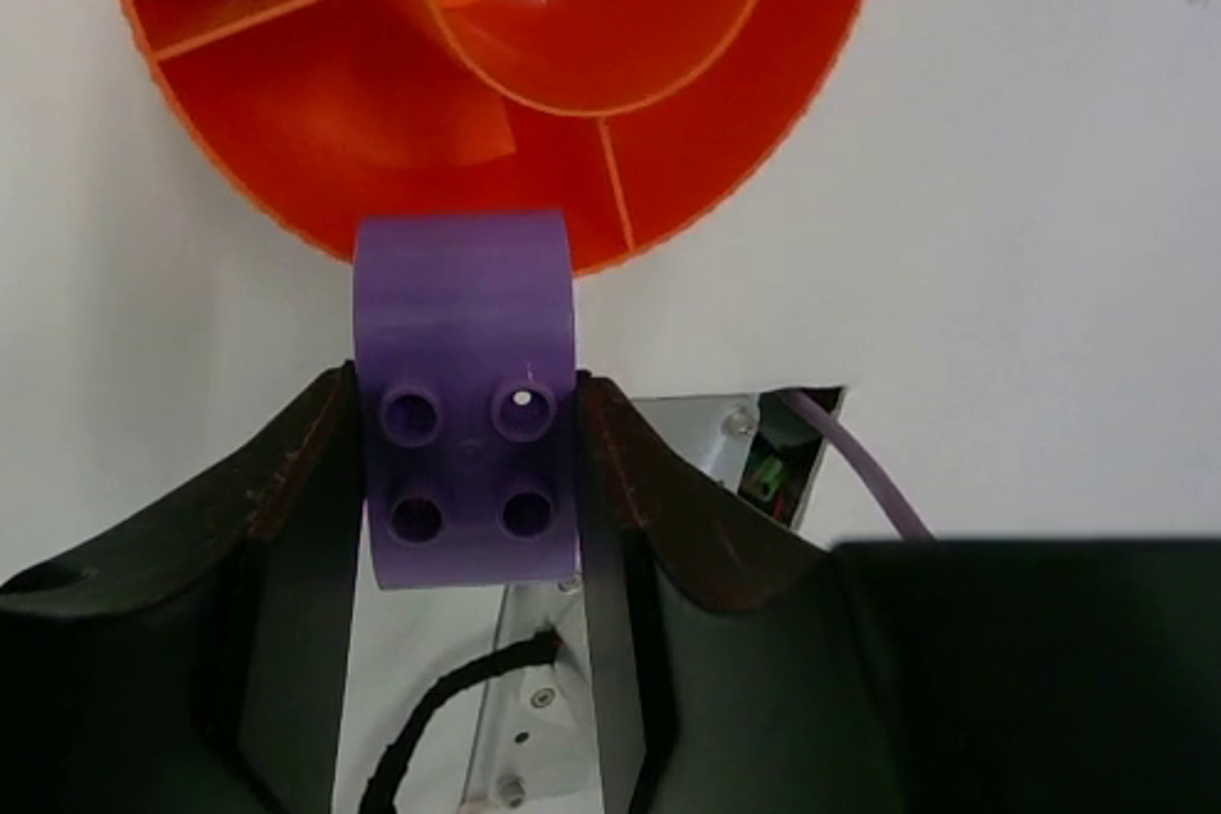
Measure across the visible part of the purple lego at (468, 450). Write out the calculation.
Physical span ≈ 5.8 cm
Opposite edges: (460, 218), (473, 582)
Span in pixels = √((473 - 460)² + (582 - 218)²) = 364 px
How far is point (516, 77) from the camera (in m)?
0.169
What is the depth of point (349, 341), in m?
0.300
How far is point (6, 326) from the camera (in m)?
0.261
